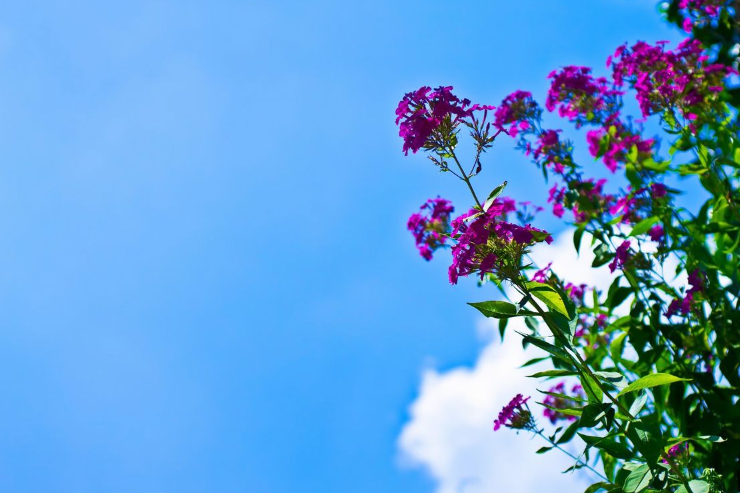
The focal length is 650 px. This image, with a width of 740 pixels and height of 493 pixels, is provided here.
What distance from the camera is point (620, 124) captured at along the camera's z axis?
374cm

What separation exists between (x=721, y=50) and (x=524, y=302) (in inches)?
129

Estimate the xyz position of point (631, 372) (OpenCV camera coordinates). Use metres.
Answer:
(1.40, 0.67, 3.46)

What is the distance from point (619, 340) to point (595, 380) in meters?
1.47

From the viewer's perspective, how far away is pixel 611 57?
3.83m

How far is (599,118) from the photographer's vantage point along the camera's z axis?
380 cm

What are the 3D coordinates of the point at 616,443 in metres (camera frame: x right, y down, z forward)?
(0.88, 0.70, 2.31)

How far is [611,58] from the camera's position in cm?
383

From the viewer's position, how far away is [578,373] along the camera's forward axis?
2.09 m

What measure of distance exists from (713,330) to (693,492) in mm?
1161

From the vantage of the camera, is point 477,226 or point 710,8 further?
point 710,8

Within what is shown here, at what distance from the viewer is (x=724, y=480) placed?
9.56 ft

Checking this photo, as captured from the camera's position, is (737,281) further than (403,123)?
Yes

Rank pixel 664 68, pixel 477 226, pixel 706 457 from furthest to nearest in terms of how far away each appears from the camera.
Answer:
pixel 664 68
pixel 706 457
pixel 477 226

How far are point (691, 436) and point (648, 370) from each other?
37 cm

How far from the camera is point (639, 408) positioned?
219 cm

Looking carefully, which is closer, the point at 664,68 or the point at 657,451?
the point at 657,451

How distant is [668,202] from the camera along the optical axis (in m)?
3.48

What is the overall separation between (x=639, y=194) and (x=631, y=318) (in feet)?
2.32

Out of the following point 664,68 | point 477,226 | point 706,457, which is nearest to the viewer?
point 477,226

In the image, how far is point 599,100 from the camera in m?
3.79

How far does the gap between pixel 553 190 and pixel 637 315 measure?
95cm

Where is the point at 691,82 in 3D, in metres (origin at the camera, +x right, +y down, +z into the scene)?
(1.71, -0.87, 3.42)
